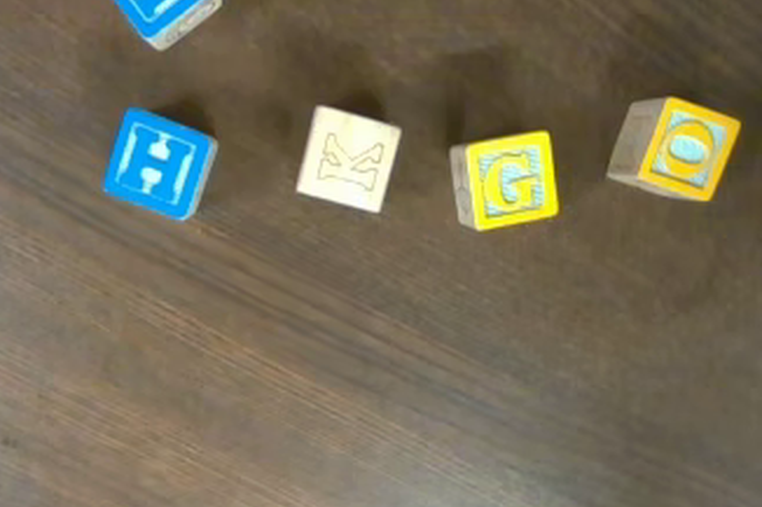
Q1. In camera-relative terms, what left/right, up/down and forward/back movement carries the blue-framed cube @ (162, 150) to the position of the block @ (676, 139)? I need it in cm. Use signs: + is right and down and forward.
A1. 18.1, -0.8, 1.3

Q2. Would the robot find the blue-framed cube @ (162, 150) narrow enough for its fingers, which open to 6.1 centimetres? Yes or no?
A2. yes

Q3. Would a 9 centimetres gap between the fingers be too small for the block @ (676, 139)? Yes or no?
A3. no

